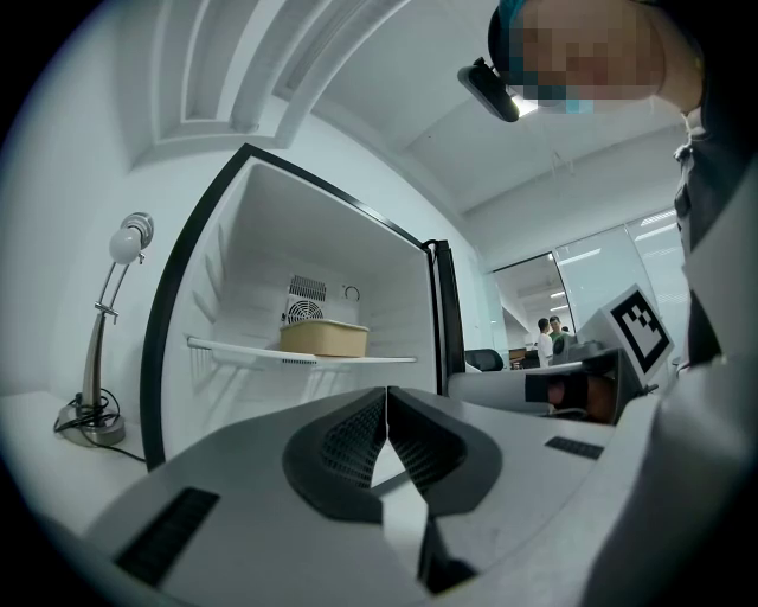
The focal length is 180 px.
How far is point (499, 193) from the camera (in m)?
2.220
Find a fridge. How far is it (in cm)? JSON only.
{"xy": [275, 247], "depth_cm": 34.7}
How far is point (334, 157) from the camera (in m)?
0.849
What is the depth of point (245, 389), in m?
0.268
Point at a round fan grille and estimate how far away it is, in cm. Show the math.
Position in the image: (301, 311)
Edges: (287, 313), (319, 308)
Apparent span = sqrt((319 - 287)^2 + (313 - 308)^2) = 32 px
Physical span: about 7.3 cm
Depth = focal length * physical span / apparent span = 180 * 7.3 / 32 = 41.1 cm
